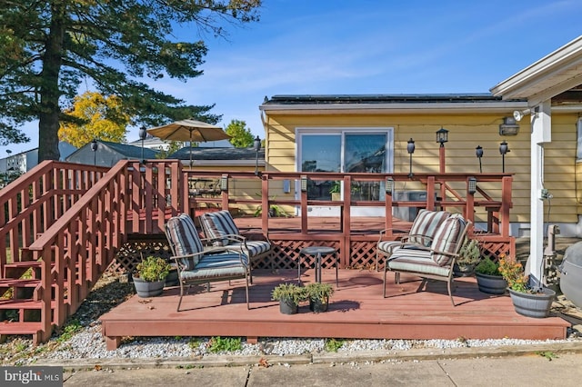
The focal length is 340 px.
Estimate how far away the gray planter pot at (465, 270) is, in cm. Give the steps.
Edges: (453, 270), (473, 270)
True span: about 27.1 cm
Apparent span = 473 - 453 = 20 px
Depth = focal length * true span / apparent span = 340 * 27.1 / 20 = 460.7 cm
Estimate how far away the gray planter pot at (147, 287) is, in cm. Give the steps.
Edges: (133, 284), (164, 286)
True span: about 35.5 cm
Apparent span = sqrt((164 - 133)^2 + (286 - 284)^2) = 31 px
Depth = focal length * true span / apparent span = 340 * 35.5 / 31 = 389.4 cm
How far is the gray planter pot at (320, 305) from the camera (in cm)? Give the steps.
Edges: (309, 306), (328, 306)
True span: about 18.6 cm
Apparent span = 328 - 309 = 19 px
Depth = focal length * true span / apparent span = 340 * 18.6 / 19 = 332.8 cm
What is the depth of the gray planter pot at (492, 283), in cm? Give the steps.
Edges: (476, 282), (506, 286)
True span: about 35.8 cm
Apparent span = sqrt((506 - 476)^2 + (286 - 282)^2) = 30 px
Depth = focal length * true span / apparent span = 340 * 35.8 / 30 = 405.7 cm
